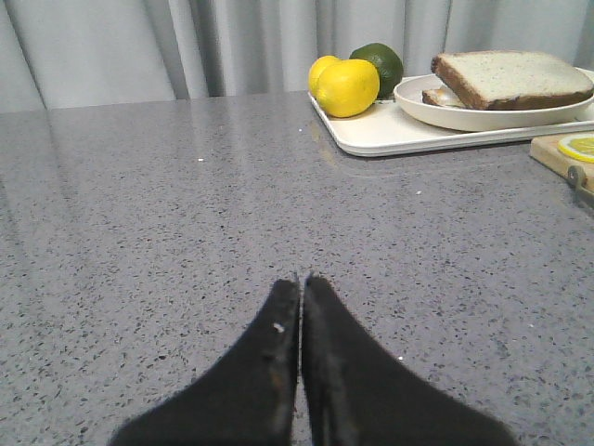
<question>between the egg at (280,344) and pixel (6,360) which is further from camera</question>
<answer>I don't see the egg anywhere in the frame.</answer>
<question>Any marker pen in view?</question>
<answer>No.</answer>
<question>Need depth of the bread at (510,79) from the camera. In meters, please.</question>
<answer>I'd estimate 0.450 m.</answer>
